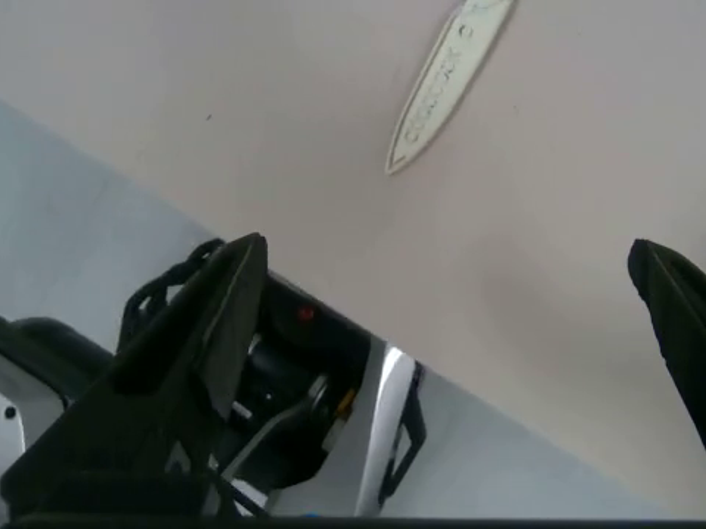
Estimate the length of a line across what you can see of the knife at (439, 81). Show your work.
True size ≈ 2.9 cm
Endpoints: (420, 71), (463, 94)
Size in the image = √((463 − 420)² + (94 − 71)²) = 49 px
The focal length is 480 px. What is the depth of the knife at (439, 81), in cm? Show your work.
Distance from the camera = focal length × true size ÷ size in the image = 480 × 2.9 ÷ 49 = 28.4 cm
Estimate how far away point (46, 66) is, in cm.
31.1
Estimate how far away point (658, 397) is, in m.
0.260
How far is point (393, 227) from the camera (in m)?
0.281
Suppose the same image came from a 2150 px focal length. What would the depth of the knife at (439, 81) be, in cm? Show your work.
Distance from the camera = focal length × true size ÷ size in the image = 2150 × 2.9 ÷ 49 = 127.2 cm
